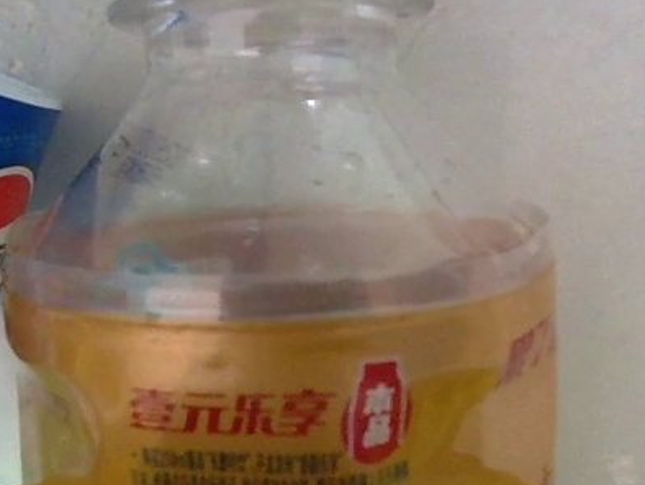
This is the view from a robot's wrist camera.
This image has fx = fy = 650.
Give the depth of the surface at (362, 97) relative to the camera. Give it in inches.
2.8 in

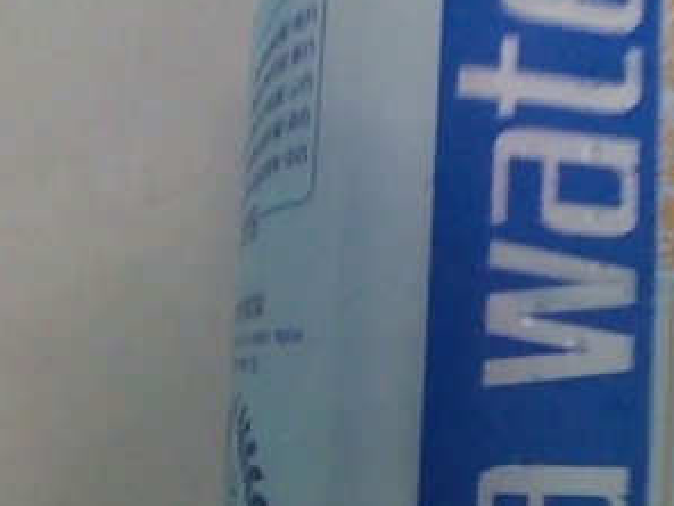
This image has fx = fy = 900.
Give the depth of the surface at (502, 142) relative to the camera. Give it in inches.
2.3 in

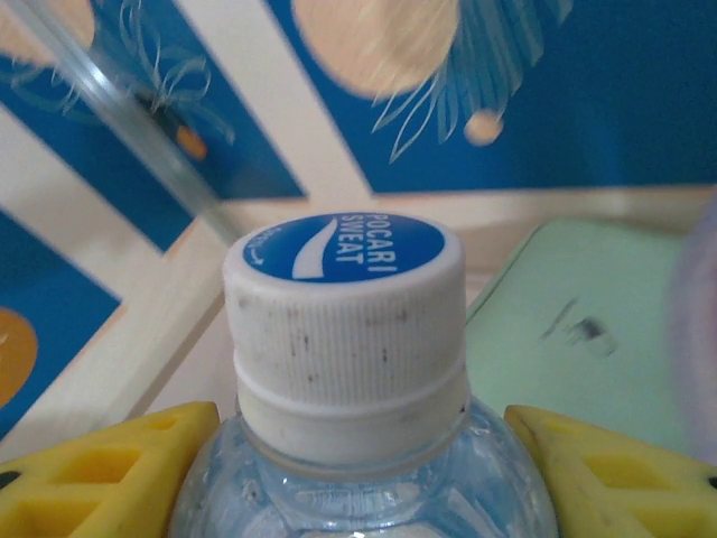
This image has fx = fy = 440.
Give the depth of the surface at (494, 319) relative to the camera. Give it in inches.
17.4 in

